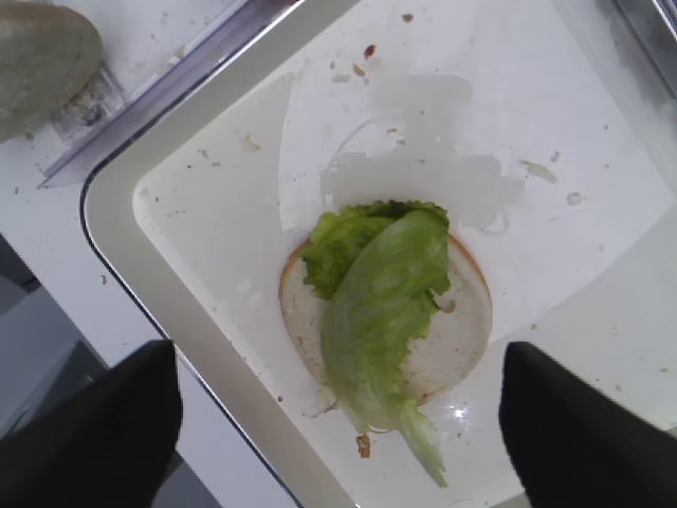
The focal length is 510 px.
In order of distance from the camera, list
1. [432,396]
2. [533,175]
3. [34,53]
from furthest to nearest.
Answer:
[432,396]
[533,175]
[34,53]

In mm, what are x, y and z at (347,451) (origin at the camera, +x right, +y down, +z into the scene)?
(3, 110, 269)

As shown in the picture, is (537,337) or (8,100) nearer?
(8,100)

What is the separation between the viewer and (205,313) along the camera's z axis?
0.845ft

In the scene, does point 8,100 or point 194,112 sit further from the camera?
point 194,112

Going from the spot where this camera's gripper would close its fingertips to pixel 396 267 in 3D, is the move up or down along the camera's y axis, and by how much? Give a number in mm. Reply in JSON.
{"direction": "up", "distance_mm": 22}

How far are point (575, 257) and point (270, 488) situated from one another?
199 millimetres

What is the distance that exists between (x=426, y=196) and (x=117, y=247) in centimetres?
14.2

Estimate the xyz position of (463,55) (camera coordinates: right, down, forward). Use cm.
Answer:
(4.9, -7.3, 20.8)

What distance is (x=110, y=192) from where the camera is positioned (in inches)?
9.22

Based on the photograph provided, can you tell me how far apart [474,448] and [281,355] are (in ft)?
0.346

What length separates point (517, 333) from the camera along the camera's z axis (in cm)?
23.7

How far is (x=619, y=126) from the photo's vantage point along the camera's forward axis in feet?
0.677

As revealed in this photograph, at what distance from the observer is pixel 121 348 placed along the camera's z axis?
0.276 meters

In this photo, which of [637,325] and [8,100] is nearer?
[8,100]

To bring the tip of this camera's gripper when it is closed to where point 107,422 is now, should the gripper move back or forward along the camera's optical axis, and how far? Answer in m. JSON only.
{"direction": "back", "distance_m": 0.033}

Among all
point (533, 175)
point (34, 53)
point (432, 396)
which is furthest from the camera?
point (432, 396)

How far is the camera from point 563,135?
0.211 m

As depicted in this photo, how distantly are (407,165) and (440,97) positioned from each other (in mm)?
31

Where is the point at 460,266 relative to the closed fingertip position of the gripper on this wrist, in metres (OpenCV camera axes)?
(0.050, -0.021, 0.098)

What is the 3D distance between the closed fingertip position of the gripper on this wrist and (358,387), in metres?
0.099

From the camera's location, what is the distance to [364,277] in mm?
198

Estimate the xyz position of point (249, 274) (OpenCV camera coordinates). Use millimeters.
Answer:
(-45, 18, 249)

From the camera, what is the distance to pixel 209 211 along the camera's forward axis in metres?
0.243

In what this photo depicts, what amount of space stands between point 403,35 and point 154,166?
0.413 ft

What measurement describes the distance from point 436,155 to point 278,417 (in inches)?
6.01

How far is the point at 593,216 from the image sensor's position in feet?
0.713
